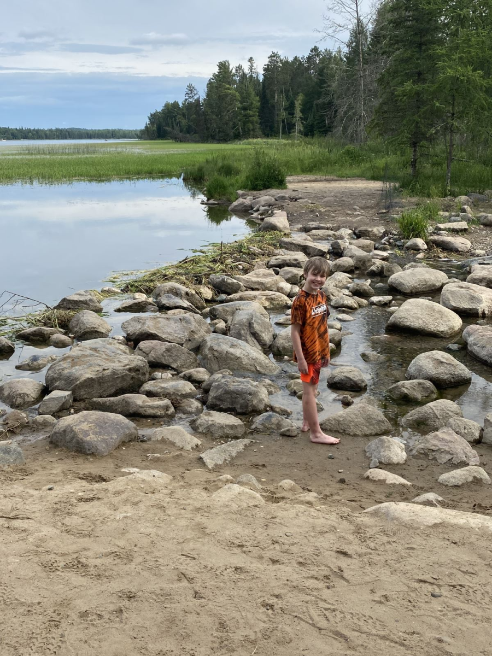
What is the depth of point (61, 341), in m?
6.914
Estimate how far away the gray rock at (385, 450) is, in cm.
415.2
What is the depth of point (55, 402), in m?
4.957
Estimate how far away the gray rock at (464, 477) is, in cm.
374.4
